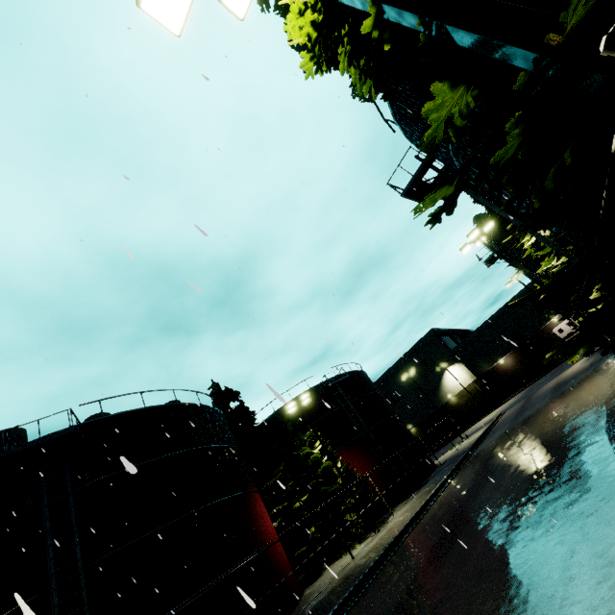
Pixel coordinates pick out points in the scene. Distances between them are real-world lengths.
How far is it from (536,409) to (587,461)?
55.5 feet

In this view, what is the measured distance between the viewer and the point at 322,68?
4.18 m

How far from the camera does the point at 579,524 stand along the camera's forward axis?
603 cm

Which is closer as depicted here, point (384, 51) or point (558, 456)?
point (384, 51)

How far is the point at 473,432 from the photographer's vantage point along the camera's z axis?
43.3 meters

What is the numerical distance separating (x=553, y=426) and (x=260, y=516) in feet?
54.9

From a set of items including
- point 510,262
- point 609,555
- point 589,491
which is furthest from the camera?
point 510,262

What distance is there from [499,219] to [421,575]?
20.6 meters

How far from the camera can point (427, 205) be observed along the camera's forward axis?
3346mm

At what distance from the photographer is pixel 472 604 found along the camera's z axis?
6.01m

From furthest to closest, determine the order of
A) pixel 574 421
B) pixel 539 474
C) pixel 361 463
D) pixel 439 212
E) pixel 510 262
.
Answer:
pixel 361 463 > pixel 510 262 > pixel 574 421 > pixel 539 474 > pixel 439 212

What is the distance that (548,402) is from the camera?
22.0 meters

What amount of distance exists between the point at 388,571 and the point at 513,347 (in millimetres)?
47052

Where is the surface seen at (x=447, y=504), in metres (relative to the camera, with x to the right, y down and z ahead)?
(6.73, 9.46, 14.80)

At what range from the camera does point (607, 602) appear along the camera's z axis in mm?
4031

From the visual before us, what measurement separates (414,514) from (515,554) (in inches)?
430

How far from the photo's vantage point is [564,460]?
962 centimetres

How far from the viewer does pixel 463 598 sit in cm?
643

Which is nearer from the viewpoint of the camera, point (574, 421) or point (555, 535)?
point (555, 535)

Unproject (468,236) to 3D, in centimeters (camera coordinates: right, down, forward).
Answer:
(990, -434, 1891)

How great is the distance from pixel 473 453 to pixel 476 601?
2105 cm

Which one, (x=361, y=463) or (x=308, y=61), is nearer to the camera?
(x=308, y=61)

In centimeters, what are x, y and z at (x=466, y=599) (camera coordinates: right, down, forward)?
(327, 600, 633)
